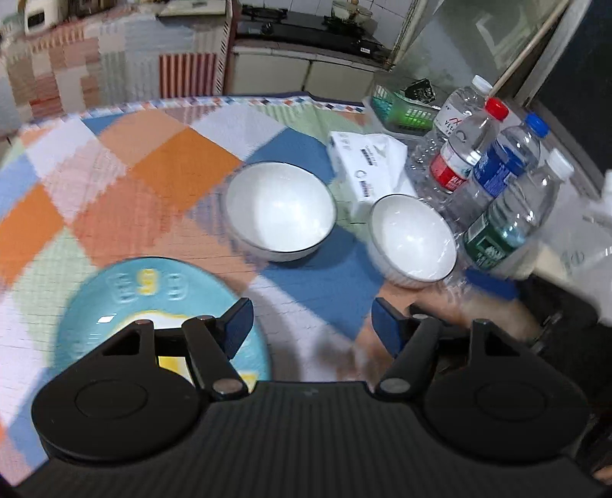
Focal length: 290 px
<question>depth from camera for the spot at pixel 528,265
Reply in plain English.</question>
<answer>Judging by eye, the spot at pixel 528,265 is 24.0 cm from the camera.</answer>
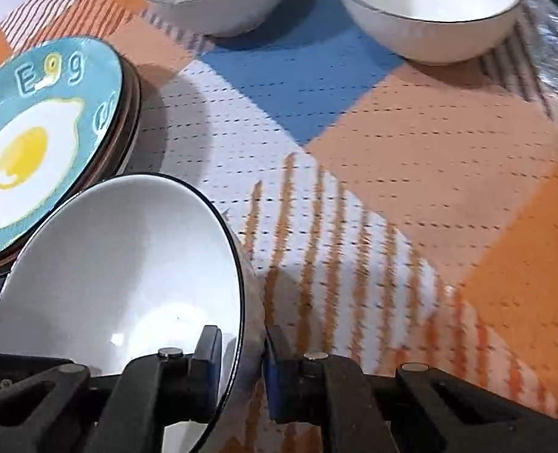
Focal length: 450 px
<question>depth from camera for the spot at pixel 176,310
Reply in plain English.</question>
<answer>Judging by eye, the spot at pixel 176,310 is 17.6 cm from the camera.</answer>
